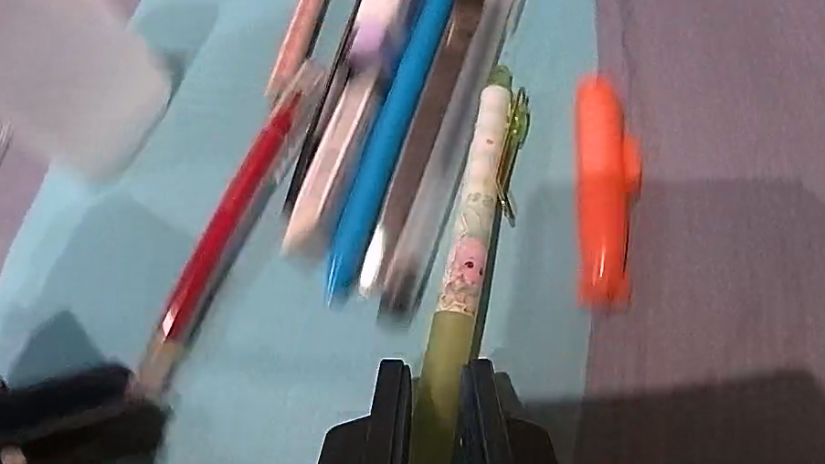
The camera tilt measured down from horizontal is 58°.
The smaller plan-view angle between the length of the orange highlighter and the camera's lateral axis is 84°.
